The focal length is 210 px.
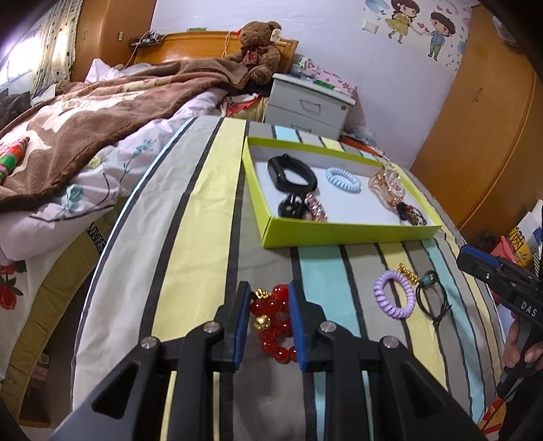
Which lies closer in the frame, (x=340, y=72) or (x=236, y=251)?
(x=236, y=251)

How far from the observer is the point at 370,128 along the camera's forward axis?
1172mm

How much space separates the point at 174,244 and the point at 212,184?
0.087 m

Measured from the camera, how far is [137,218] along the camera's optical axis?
0.514 feet

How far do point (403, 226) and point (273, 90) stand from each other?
0.931 meters

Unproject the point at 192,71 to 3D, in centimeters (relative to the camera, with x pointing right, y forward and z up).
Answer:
(-37.3, 74.6, 79.8)

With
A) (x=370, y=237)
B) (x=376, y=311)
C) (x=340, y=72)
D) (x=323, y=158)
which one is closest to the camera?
(x=376, y=311)

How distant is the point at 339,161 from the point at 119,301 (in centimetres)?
32.3

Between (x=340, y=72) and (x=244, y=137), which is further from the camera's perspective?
(x=340, y=72)

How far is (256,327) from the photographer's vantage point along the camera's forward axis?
121mm

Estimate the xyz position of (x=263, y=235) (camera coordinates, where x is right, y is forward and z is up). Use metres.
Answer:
(-0.004, 0.167, -0.002)

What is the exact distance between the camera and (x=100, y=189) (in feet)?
0.896

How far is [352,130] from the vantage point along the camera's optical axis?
1.176m

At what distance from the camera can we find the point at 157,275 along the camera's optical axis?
0.130 meters

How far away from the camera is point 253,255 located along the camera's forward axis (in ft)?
0.543

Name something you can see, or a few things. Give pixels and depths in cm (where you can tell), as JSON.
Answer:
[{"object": "striped table", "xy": [204, 204], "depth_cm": 18.9}, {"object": "lime-green cardboard tray", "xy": [339, 234], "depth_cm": 17.9}, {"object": "bracelet", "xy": [272, 315]}]

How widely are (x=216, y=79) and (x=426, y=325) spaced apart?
94.1cm

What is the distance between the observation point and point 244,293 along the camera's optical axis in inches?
4.13
